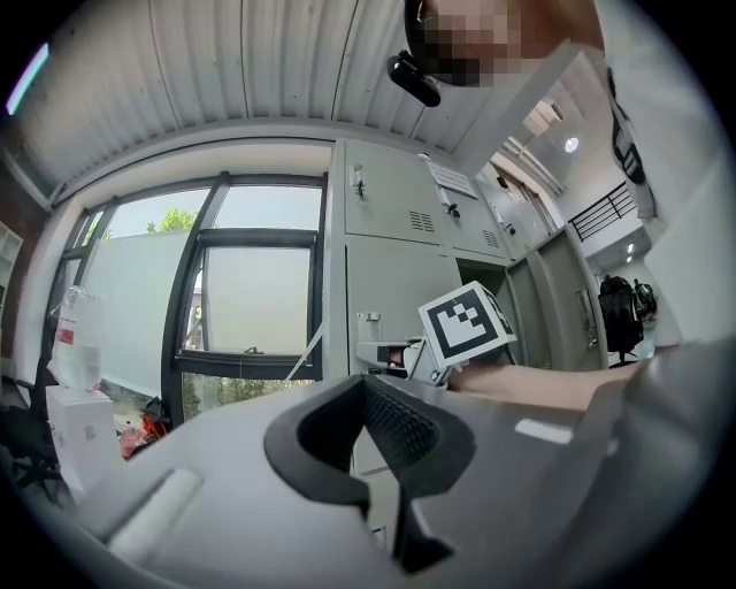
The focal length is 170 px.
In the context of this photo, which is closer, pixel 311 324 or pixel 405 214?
pixel 405 214

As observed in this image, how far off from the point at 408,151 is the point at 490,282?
56.74 inches

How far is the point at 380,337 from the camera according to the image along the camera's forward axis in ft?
1.004

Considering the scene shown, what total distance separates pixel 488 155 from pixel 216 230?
2408mm

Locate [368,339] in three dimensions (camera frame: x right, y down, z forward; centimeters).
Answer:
(0.6, 8.5, 29.8)

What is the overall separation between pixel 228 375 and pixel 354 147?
1.199m

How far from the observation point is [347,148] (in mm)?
471

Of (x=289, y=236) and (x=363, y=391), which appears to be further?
(x=289, y=236)

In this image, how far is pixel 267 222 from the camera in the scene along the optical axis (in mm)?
1193

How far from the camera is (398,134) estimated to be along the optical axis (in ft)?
4.230

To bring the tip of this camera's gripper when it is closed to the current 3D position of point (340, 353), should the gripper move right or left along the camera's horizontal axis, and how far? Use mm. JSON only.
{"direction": "left", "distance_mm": 49}

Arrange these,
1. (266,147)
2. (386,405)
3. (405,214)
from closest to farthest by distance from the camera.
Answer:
(386,405) < (405,214) < (266,147)

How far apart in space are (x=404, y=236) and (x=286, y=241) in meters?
1.018

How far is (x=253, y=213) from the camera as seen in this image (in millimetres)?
1187

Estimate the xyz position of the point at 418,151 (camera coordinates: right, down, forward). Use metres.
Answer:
(0.483, -1.294, 1.301)

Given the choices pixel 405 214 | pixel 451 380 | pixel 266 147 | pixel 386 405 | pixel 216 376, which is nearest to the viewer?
pixel 386 405

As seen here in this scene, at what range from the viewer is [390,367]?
7.83 inches

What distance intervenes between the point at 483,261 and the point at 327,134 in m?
1.507

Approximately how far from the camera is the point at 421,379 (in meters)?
0.154

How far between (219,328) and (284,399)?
126.1cm

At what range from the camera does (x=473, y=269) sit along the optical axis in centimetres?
48.0

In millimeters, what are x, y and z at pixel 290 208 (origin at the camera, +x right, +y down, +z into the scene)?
(-618, -687, 1287)

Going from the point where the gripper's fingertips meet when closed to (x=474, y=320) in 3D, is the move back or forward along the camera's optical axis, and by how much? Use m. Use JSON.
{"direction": "forward", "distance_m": 0.026}

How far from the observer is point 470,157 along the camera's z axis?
1.255 meters

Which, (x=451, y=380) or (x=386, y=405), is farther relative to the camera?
(x=451, y=380)

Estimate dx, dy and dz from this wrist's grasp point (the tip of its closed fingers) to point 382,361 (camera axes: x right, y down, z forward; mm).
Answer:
(13, 33, 95)

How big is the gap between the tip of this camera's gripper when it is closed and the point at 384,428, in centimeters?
3.7
